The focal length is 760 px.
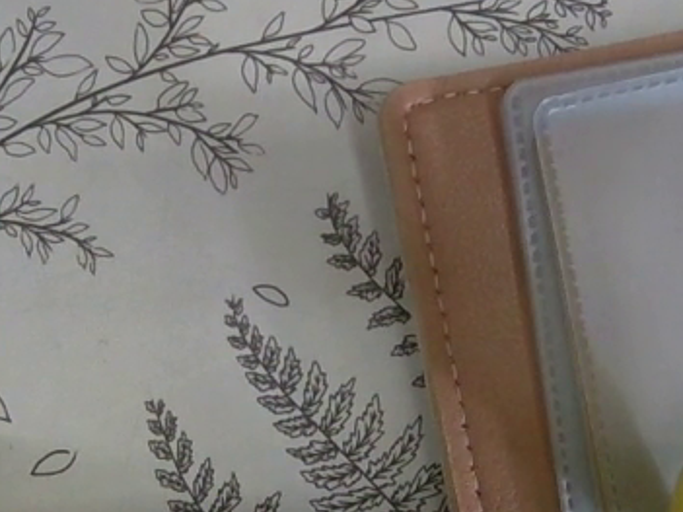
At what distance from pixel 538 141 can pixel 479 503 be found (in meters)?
0.050

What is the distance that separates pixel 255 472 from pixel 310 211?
0.037 metres

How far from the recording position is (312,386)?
106 mm

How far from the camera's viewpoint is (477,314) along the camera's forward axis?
10.5cm

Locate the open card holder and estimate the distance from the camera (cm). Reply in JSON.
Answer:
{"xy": [450, 351], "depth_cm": 10.5}

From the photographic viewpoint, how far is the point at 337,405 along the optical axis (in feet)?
0.349

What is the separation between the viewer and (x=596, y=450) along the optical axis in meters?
0.107

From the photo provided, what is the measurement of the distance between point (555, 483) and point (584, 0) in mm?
67

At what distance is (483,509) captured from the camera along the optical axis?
0.343ft

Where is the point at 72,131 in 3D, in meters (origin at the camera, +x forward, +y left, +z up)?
(0.106, 0.039, 0.018)

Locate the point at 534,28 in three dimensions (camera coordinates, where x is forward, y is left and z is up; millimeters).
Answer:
(108, -27, 32)

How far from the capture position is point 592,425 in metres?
0.107

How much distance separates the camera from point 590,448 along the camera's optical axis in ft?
0.349

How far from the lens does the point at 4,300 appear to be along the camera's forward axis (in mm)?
105

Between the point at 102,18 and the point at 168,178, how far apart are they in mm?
25
